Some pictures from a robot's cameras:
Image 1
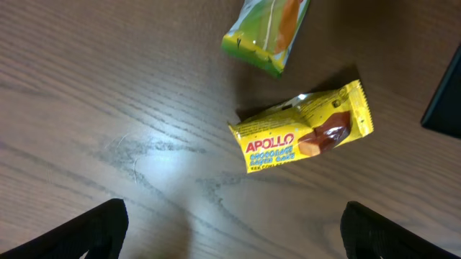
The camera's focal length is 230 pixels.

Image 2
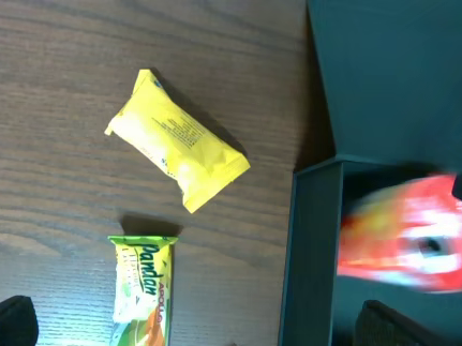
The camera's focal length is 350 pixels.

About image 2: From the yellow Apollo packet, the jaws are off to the right as seen in the photo.
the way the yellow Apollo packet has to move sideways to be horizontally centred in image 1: left.
